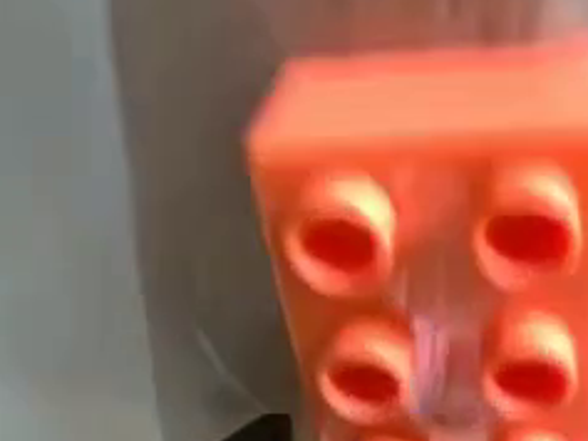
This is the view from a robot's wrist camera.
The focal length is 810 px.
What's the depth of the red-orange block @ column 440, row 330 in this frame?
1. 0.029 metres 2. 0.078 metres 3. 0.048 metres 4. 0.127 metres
2. 0.078 metres
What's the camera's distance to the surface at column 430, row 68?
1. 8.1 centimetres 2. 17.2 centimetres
1. 8.1 centimetres
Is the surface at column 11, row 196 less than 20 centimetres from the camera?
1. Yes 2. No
1. Yes
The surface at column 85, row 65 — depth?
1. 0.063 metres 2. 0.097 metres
2. 0.097 metres
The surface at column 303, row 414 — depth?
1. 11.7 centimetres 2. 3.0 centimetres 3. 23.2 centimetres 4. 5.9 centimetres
1. 11.7 centimetres
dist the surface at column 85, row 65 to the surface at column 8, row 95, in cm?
1.1 centimetres
